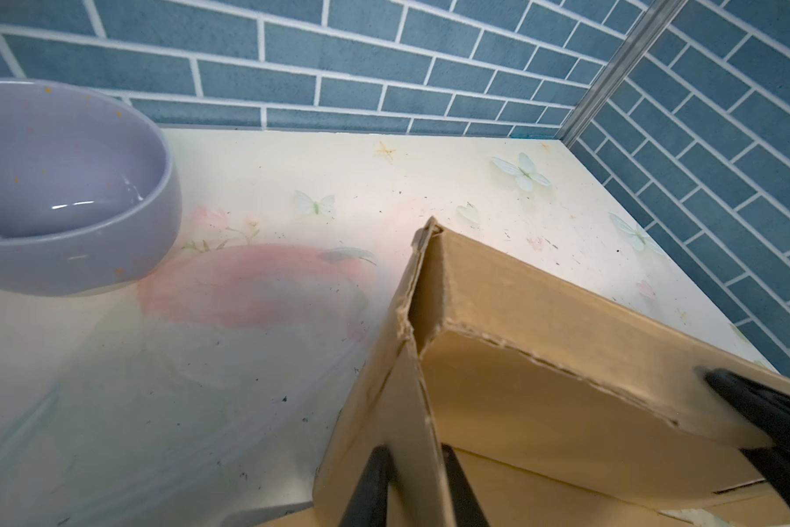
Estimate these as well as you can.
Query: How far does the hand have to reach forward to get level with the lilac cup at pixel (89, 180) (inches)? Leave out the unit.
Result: 6
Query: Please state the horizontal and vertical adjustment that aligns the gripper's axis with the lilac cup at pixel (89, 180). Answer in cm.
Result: 23 to the left and 6 up
